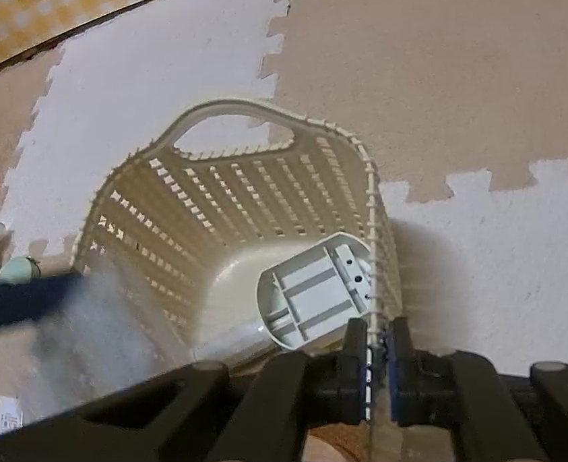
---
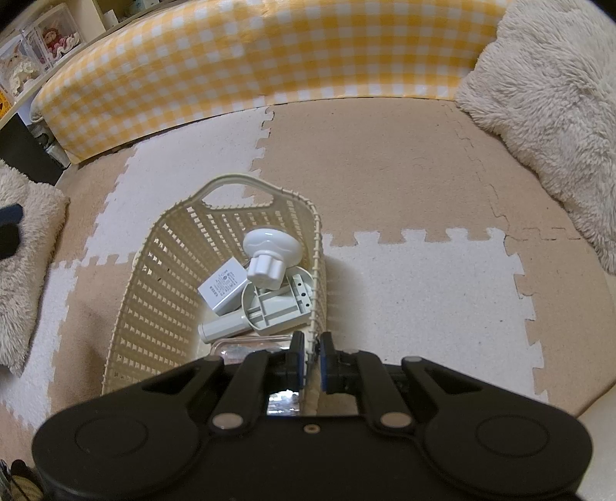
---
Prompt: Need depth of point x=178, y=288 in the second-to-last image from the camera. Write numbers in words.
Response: Two hundred seventy-four millimetres

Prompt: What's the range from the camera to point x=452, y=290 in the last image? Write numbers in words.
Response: Two hundred forty millimetres

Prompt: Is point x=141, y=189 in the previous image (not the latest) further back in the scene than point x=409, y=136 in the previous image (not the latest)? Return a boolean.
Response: False

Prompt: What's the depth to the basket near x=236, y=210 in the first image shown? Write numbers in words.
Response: Two hundred sixty-three millimetres

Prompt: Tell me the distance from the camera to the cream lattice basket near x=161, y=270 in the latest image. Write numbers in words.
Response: Two hundred nine millimetres

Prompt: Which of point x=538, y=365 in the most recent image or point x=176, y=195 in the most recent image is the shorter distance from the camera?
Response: Point x=538, y=365 in the most recent image

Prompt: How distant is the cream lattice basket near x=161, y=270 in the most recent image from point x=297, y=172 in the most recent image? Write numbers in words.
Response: Two hundred two millimetres

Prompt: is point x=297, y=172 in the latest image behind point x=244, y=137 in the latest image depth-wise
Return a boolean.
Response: False

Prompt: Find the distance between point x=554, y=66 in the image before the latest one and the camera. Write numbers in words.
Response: Two hundred seventy-six millimetres

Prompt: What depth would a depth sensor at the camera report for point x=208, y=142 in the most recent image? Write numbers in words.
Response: Four hundred seven millimetres

